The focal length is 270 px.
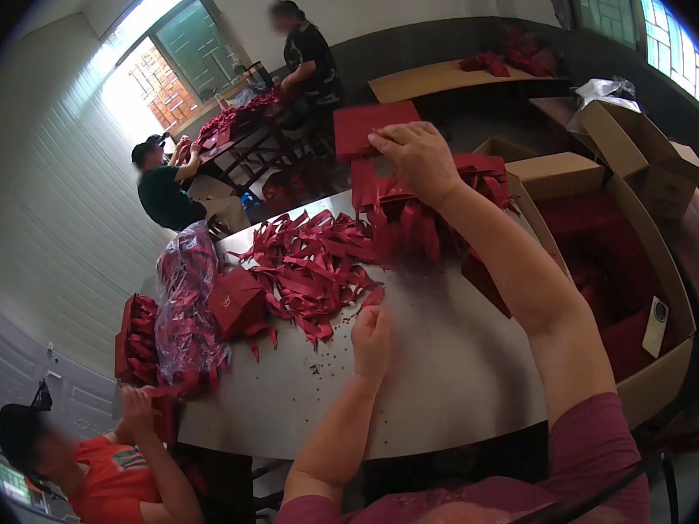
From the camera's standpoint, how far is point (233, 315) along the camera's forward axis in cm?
57.1

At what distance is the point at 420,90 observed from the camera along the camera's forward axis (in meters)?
1.506

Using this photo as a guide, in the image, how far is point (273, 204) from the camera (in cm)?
196.7

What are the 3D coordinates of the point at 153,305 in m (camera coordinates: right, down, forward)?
(-0.670, 0.138, 0.727)

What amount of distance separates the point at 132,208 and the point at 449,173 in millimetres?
2070

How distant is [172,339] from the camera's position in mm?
540

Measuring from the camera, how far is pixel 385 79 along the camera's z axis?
1865 millimetres

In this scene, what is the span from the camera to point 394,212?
47.9cm

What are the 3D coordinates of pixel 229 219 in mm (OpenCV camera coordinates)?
(-895, -324, 1859)

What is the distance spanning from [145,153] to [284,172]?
3.469ft

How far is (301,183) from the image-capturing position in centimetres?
183.6

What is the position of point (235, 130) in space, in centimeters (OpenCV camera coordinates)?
(-74.2, -87.0, 149.5)

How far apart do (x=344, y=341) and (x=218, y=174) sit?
6.876 ft

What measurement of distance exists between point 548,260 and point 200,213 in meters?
1.783

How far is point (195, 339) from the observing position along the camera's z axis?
561 mm

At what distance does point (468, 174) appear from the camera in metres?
0.442
